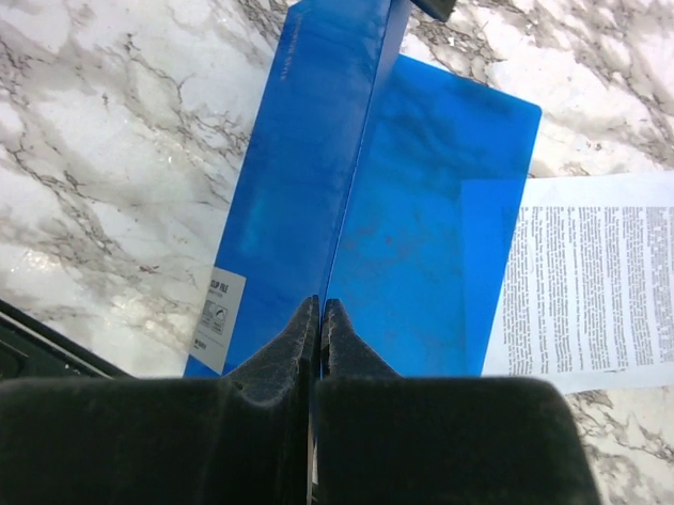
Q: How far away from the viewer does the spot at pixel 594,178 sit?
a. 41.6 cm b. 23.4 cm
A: a
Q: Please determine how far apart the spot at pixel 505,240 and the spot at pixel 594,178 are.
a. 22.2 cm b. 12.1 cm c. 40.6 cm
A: b
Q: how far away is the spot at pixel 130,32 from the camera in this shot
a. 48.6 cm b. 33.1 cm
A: b
